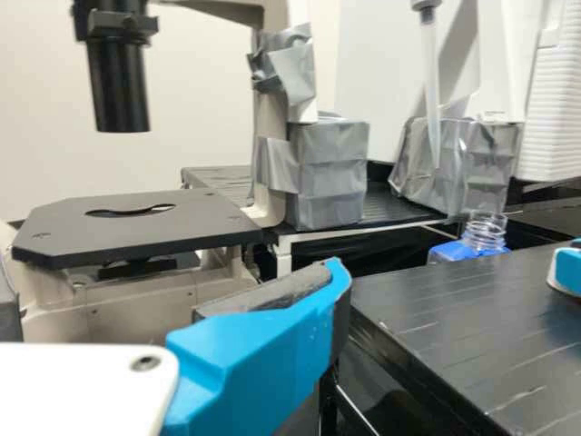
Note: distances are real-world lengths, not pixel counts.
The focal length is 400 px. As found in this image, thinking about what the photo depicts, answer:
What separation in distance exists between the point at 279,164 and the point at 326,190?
0.057m

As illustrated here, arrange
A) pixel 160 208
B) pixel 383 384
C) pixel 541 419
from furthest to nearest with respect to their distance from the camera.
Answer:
pixel 160 208
pixel 383 384
pixel 541 419

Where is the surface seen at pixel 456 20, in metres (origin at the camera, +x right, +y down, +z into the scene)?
(0.221, -0.266, 0.536)

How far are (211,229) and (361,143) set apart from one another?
186mm

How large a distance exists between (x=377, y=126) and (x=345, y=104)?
9.0 centimetres

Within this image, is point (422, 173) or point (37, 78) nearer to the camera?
point (422, 173)

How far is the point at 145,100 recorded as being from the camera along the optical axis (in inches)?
13.55

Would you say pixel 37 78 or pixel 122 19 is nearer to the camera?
pixel 122 19

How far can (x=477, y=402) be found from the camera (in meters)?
0.180

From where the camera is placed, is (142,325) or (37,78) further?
(37,78)

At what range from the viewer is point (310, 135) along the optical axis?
391mm

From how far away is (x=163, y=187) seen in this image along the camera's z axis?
1222 millimetres

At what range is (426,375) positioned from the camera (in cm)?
20.7

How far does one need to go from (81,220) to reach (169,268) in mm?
91

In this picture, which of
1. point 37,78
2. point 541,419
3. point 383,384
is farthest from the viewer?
point 37,78

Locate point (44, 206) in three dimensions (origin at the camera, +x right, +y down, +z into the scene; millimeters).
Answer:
(-245, -12, 400)

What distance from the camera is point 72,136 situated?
110.2cm

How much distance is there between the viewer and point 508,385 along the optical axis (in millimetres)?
191

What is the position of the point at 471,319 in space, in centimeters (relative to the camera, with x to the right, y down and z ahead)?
(11.3, 6.3, 25.1)

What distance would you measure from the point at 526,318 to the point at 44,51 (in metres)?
1.231

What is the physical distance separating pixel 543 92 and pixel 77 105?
1084 mm

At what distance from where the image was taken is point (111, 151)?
1.141 m

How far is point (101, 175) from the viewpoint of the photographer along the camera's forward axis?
1148 mm
